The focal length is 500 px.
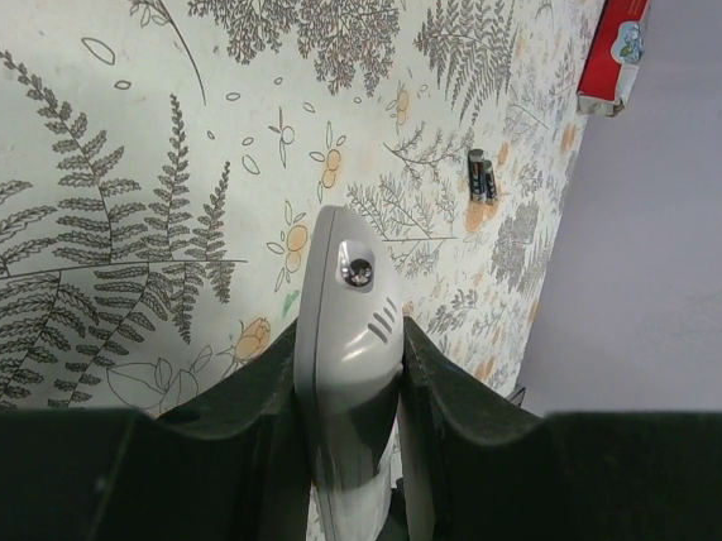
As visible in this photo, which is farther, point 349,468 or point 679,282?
point 679,282

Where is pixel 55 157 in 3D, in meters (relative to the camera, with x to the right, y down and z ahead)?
(-0.071, -0.026, 0.114)

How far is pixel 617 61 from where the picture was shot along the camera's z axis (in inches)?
22.36

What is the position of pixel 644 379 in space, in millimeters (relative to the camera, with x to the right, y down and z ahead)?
(397, 153, 690)

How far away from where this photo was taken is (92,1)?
0.113 meters

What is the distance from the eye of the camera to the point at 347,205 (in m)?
0.225

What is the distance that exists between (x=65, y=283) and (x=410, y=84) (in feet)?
0.601

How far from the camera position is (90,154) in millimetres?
121

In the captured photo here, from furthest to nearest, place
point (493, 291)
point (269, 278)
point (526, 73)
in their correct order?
point (493, 291) → point (526, 73) → point (269, 278)

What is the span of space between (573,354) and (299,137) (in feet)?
2.207

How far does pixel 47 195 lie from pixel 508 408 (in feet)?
0.364

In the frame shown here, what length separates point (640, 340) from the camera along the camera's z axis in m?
0.691

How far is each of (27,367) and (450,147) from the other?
0.252 metres

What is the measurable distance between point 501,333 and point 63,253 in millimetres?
503

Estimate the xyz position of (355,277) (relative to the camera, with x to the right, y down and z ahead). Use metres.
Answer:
(-0.001, 0.001, 0.103)

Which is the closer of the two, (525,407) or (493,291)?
(493,291)

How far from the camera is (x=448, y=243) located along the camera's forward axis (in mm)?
345

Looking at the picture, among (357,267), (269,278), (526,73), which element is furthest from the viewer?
(526,73)

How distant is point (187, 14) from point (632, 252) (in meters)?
0.709

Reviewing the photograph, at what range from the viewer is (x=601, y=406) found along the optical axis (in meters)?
0.720

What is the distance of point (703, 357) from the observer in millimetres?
653

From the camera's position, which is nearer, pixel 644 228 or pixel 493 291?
pixel 493 291

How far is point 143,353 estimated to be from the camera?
0.494ft
